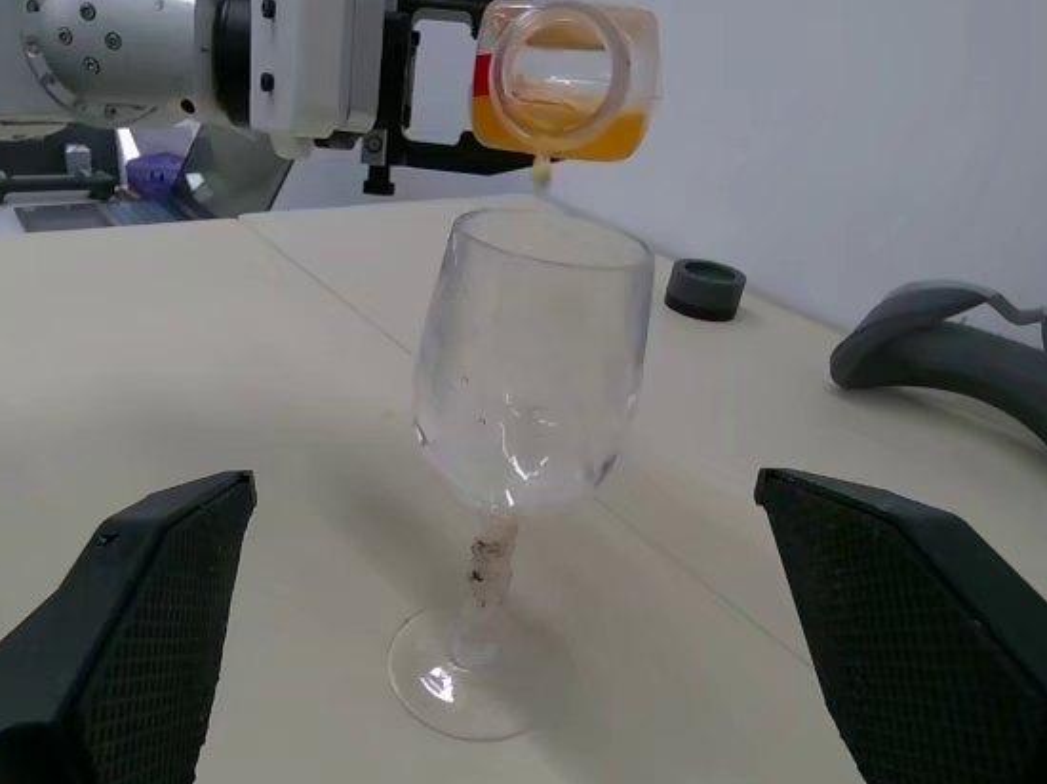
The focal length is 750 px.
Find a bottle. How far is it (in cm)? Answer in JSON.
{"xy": [566, 115], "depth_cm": 22.0}
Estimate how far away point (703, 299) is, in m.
0.586
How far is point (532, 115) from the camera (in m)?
0.222
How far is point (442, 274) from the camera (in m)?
0.196
